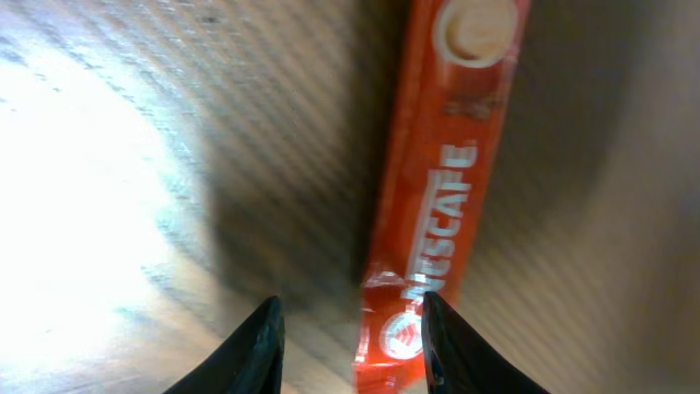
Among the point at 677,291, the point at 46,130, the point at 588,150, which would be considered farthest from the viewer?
the point at 677,291

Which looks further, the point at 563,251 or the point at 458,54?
the point at 563,251

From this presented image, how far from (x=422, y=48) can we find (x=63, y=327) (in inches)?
4.27

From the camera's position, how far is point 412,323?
4.09 inches

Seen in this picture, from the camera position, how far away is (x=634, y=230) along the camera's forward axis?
5.24 inches

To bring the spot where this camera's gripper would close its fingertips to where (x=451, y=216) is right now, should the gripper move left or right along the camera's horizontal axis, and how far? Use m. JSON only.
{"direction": "right", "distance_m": 0.028}

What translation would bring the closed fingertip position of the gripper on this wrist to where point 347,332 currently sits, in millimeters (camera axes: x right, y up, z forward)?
(0, -8, 16)

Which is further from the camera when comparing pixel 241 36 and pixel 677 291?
pixel 677 291

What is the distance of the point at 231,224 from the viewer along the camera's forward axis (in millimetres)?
90

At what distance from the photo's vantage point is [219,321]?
98mm

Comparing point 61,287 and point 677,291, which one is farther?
point 677,291

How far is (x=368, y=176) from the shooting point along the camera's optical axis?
0.10 meters

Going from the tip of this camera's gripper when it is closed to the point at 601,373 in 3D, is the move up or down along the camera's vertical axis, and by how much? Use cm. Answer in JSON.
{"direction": "down", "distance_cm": 4.6}

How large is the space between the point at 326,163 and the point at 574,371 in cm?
14.9

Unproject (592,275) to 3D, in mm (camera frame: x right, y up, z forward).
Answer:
(94, -31, 135)

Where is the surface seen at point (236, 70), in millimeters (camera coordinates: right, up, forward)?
(-24, 28, 78)

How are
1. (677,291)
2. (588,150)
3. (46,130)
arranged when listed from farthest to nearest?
(677,291), (588,150), (46,130)

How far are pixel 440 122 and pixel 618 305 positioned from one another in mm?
127

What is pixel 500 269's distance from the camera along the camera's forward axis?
120 mm

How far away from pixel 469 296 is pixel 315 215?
2.50 inches

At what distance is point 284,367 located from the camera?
109 mm

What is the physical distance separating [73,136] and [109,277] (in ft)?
0.11

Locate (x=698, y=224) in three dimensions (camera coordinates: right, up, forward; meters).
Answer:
(0.143, -0.012, 0.143)

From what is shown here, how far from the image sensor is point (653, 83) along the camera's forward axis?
0.11 metres

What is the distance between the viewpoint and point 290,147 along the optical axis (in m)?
0.09

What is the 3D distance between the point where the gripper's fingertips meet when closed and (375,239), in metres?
0.03

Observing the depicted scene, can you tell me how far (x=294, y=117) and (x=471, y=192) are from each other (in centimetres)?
4.9
